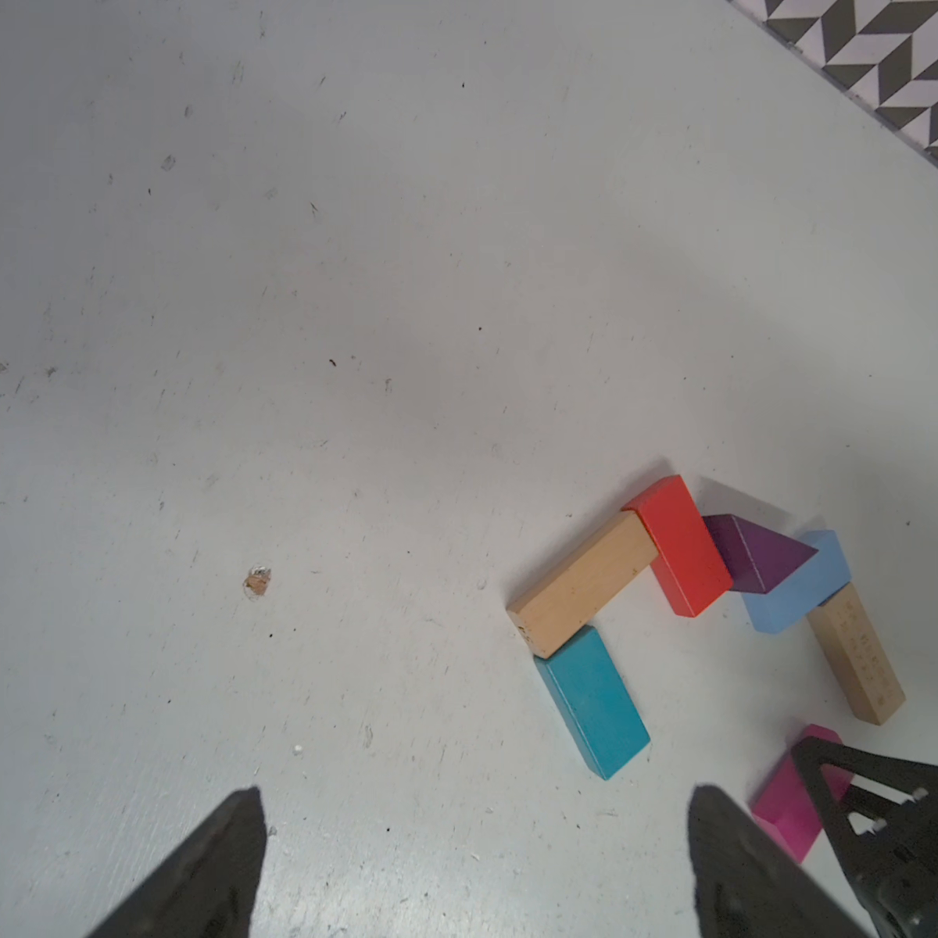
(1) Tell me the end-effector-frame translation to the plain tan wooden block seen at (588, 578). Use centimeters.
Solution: 7.1 to the right, 5.6 down and 13.8 forward
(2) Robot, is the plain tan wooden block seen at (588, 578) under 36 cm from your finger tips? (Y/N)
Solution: Y
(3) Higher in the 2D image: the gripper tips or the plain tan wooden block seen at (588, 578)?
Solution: the plain tan wooden block seen at (588, 578)
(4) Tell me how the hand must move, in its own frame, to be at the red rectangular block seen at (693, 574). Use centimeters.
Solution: 12.7 to the right, 6.3 down and 15.0 forward
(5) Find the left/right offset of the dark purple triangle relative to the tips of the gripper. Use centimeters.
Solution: 15.8 to the right
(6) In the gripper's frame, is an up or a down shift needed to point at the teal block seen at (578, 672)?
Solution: down
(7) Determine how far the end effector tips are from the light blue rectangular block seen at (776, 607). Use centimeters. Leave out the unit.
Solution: 25.2
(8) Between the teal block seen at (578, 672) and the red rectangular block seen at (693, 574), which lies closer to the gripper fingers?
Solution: teal block
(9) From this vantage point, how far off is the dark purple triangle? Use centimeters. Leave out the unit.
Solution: 25.6
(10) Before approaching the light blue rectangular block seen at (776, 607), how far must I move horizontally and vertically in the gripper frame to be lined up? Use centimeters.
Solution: 17.8 to the right and 8.6 down
